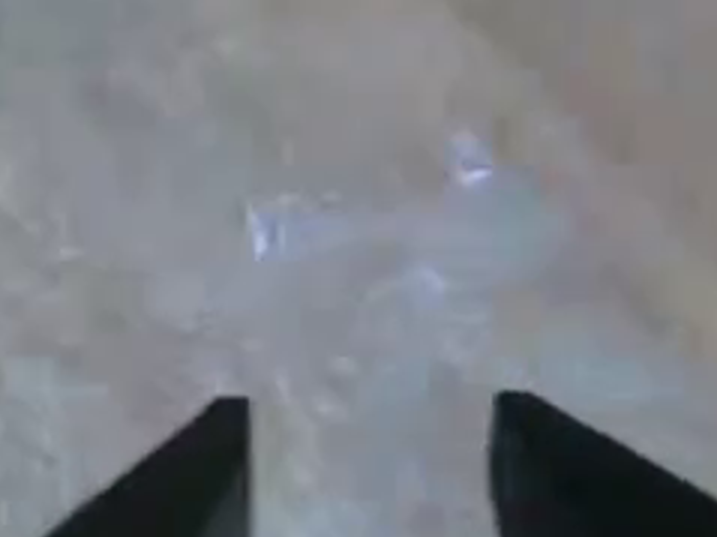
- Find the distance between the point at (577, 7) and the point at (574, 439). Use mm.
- My estimate is 87 millimetres.
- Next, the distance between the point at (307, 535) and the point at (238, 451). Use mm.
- approx 66 millimetres
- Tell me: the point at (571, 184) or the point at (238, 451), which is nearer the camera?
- The point at (238, 451) is the nearer one.
